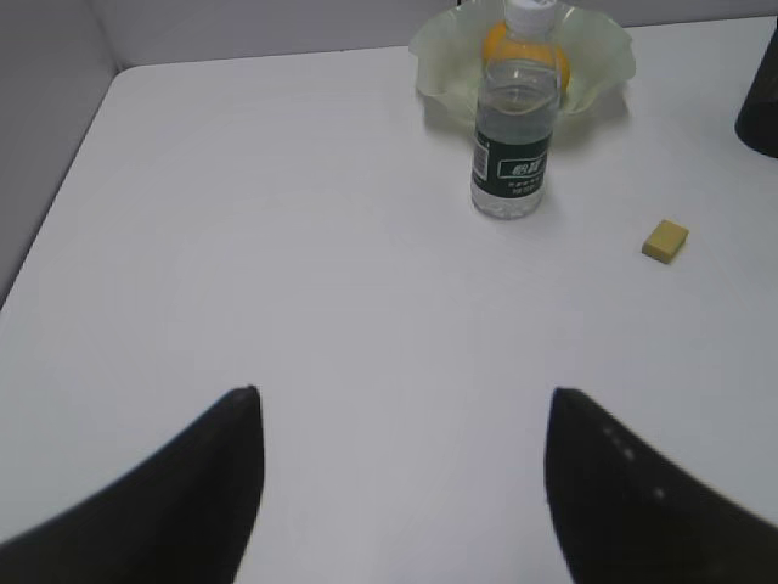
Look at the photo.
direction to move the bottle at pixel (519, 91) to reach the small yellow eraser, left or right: right
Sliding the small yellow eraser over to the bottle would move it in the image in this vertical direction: up.
